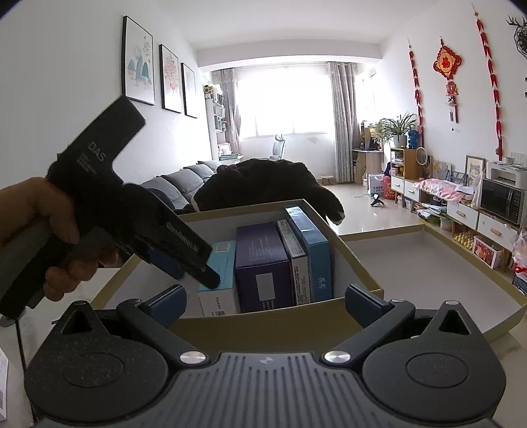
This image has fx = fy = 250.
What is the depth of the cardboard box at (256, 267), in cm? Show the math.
Actual size ≈ 6.3 cm
Opposite edges: (235, 270), (289, 263)
Size in pixels = √((289 - 235)² + (270 - 263)²) = 54 px
Depth = focal length · actual size / size in pixels = 250 · 6.3 / 54 = 29.2 cm
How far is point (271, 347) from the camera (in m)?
0.15
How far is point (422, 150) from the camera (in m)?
2.35
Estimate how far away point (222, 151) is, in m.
3.96
